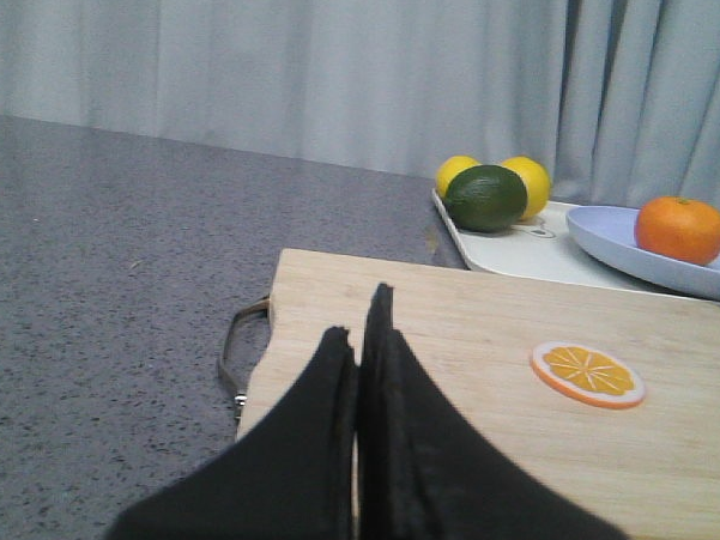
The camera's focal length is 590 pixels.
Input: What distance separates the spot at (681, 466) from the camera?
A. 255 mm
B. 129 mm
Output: A
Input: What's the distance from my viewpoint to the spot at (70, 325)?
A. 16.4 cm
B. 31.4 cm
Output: B
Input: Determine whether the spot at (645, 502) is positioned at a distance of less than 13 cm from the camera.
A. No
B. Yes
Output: A
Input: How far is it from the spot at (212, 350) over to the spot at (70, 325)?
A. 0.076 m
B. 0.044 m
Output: A
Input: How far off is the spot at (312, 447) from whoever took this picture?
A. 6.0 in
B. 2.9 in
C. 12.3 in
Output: B
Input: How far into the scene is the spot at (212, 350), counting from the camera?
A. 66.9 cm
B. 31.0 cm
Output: B
